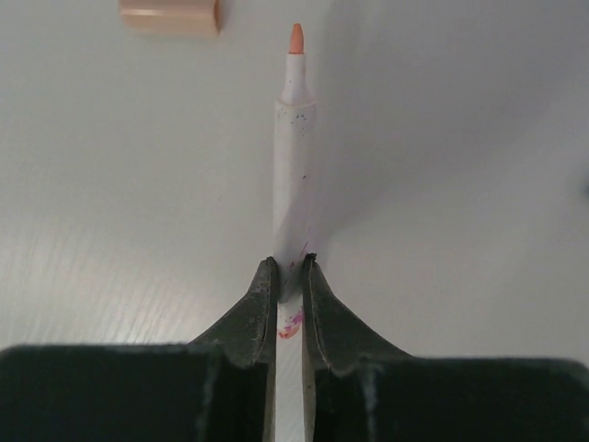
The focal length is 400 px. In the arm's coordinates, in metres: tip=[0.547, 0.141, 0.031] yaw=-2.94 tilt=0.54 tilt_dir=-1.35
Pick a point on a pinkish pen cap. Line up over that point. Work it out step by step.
Pinkish pen cap: pixel (179, 17)
Going straight down, the gripper lands at: (292, 250)
Error right in the picture ≈ -0.036 m
Error up in the picture ≈ 0.085 m
Picture right, in the arm's axes = (cos(yaw), sin(yaw)) = (cos(-2.94), sin(-2.94)) = (-0.980, -0.200)
Picture up, in the arm's axes = (-sin(yaw), cos(yaw)) = (0.200, -0.980)
Move = error right × picture right + error up × picture up = -0.036 × (-0.980, -0.200) + 0.085 × (0.200, -0.980) = (0.052, -0.076) m
Target = tip + move = (0.547, 0.141) + (0.052, -0.076) = (0.599, 0.065) m
Length of the move = √(0.052² + (-0.076)²) = 0.092 m
Lined up before moving (within 0.02 m)? 0.092 ≥ 0.02, so no
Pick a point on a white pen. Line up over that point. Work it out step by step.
White pen: pixel (296, 110)
Going straight down, the gripper lands at: (292, 250)
Error right in the picture ≈ 0.003 m
Error up in the picture ≈ 0.058 m
Picture right, in the arm's axes = (cos(yaw), sin(yaw)) = (cos(-2.94), sin(-2.94)) = (-0.980, -0.200)
Picture up, in the arm's axes = (-sin(yaw), cos(yaw)) = (0.200, -0.980)
Move = error right × picture right + error up × picture up = 0.003 × (-0.980, -0.200) + 0.058 × (0.200, -0.980) = (0.009, -0.057) m
Target = tip + move = (0.547, 0.141) + (0.009, -0.057) = (0.556, 0.084) m
Length of the move = √(0.009² + (-0.057)²) = 0.058 m
Lined up before moving (within 0.02 m)? 0.058 ≥ 0.02, so no
